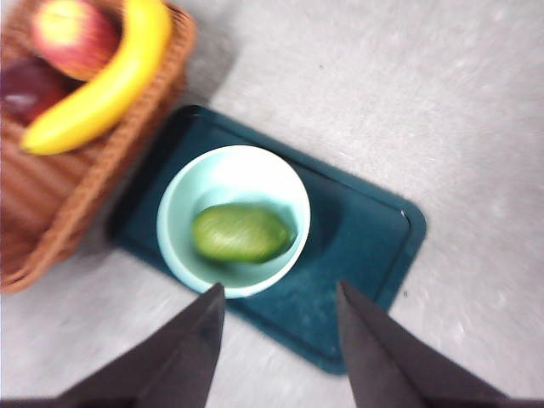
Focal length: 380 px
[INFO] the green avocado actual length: 8.2 centimetres.
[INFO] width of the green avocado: 4.6 centimetres.
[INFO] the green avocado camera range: 30.2 centimetres.
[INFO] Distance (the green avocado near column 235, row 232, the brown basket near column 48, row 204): 21.6 centimetres.
